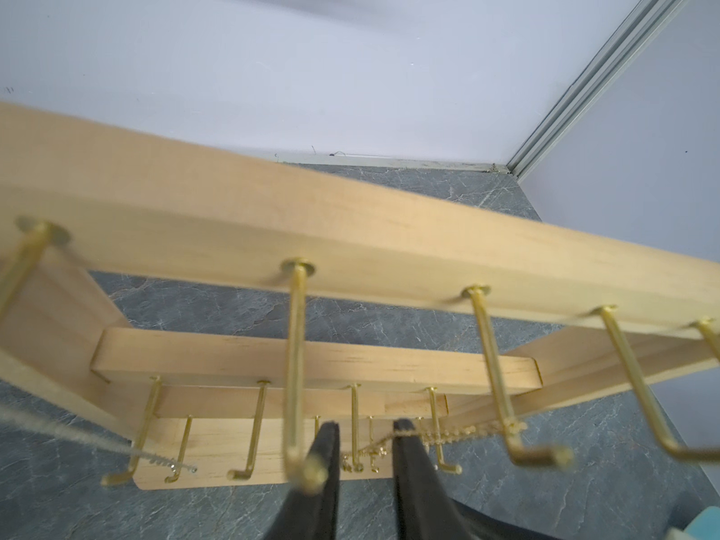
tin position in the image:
no tin in view
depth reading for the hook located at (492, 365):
0.062m
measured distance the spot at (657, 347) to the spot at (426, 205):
0.121m
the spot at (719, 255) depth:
0.417m
